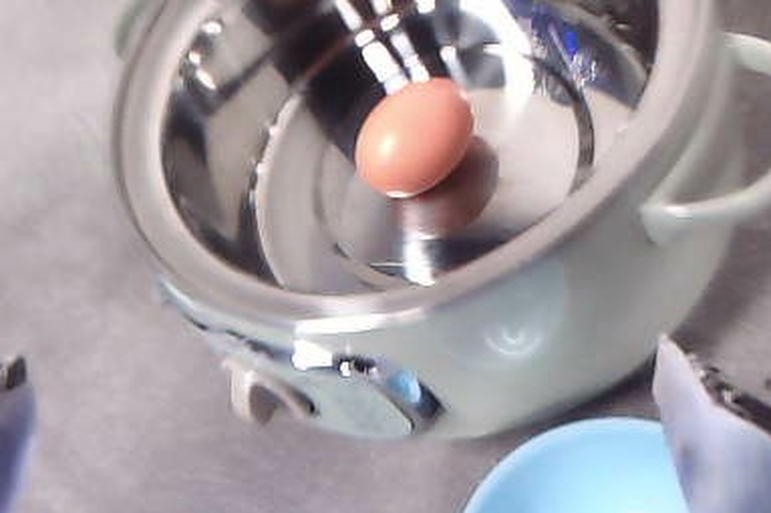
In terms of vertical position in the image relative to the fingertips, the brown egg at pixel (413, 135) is further up.
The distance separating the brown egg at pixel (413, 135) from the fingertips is 9.9 inches.
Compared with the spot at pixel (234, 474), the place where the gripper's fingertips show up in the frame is higher.
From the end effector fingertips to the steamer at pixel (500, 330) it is 6.4 inches.
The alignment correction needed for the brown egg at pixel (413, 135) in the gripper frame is 1.0 inches right and 1.4 inches down.
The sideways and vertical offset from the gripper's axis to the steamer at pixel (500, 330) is 1.9 inches right and 2.7 inches down.
